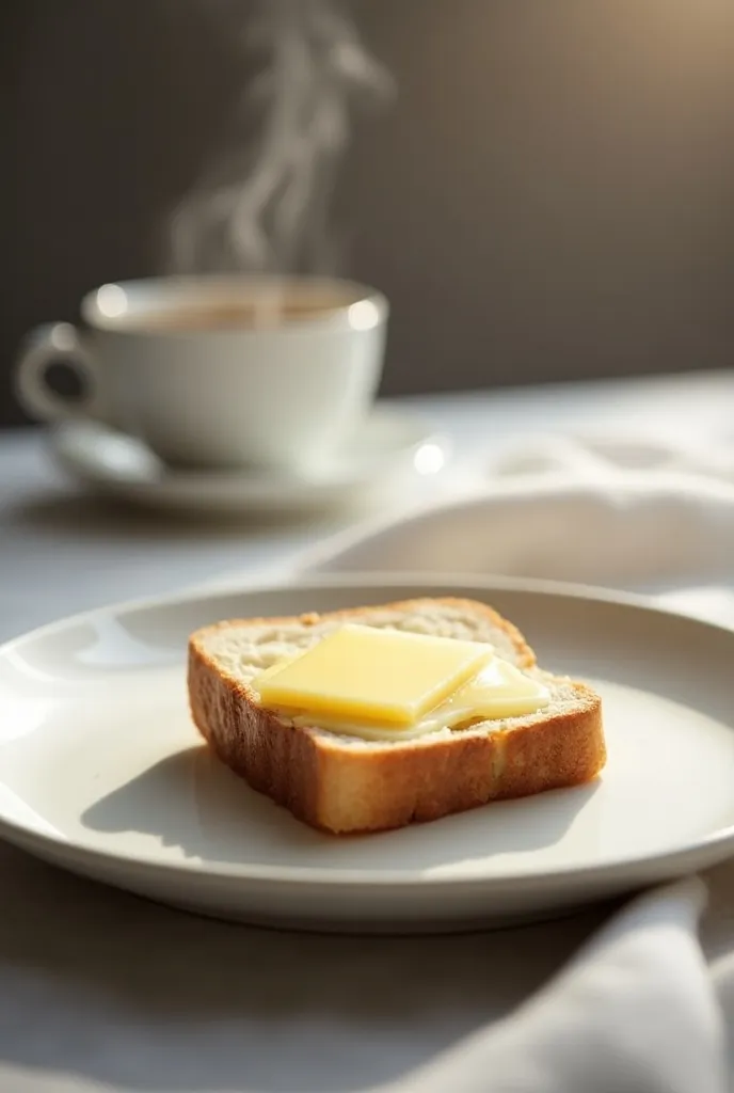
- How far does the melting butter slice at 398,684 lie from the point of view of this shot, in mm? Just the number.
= 577
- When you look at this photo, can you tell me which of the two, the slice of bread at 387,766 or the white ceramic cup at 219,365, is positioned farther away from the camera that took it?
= white ceramic cup
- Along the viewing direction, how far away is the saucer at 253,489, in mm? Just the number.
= 891
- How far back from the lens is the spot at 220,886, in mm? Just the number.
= 499
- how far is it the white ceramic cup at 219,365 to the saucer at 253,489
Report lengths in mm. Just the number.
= 57
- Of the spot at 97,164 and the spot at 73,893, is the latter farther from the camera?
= no
